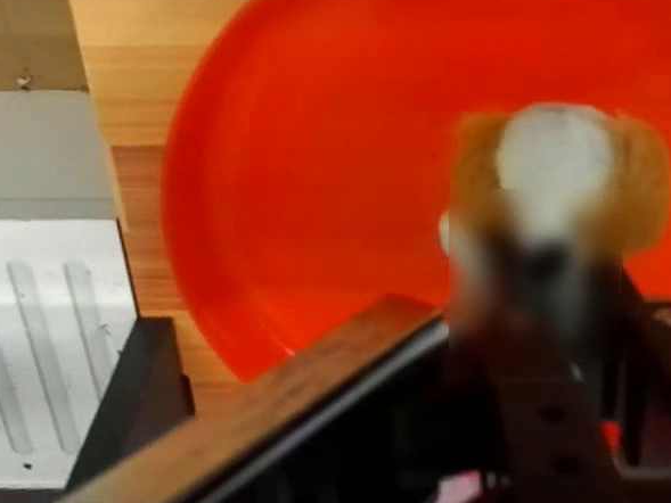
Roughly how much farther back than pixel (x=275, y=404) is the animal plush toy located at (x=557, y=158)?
~1.9 in
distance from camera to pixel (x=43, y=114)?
~13.6 in
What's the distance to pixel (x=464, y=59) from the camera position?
~9.4 in
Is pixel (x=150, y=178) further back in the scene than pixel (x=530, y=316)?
yes
